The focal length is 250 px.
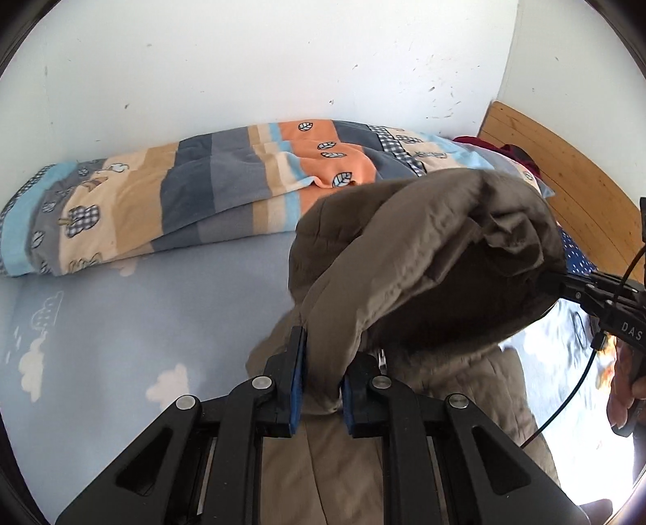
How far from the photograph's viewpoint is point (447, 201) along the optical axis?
0.300 ft

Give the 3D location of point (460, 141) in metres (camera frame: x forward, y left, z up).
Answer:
(0.885, -0.599, 0.531)

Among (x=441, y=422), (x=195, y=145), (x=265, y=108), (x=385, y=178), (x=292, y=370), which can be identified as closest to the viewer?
(x=441, y=422)

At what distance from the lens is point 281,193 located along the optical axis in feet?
1.581

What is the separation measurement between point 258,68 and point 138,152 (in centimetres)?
46.4

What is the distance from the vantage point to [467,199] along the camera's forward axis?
91mm

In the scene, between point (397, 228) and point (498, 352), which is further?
point (498, 352)

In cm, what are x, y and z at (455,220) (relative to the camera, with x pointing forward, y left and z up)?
(9.0, -5.3, 1.7)

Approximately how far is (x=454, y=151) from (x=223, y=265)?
28.94 inches

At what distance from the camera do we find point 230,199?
44.7 cm

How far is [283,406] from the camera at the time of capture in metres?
0.069

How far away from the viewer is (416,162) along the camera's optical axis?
0.595 metres

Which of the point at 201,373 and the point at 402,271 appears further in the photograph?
the point at 201,373

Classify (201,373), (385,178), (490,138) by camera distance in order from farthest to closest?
(490,138)
(385,178)
(201,373)

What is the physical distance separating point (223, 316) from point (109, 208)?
33.5 cm

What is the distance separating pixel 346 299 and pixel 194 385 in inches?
12.60

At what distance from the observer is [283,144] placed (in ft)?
1.930

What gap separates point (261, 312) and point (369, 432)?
35.6 cm

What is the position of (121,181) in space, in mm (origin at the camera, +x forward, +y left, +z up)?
(403, 447, 183)

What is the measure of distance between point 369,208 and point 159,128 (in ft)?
2.805

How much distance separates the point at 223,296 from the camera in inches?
16.16

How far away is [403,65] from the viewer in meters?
0.695

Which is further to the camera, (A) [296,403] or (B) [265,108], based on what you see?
(B) [265,108]
